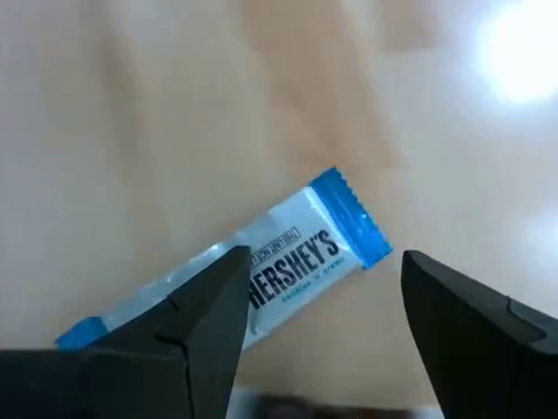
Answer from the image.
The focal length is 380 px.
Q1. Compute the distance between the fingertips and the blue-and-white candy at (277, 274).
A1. ~1.7 cm

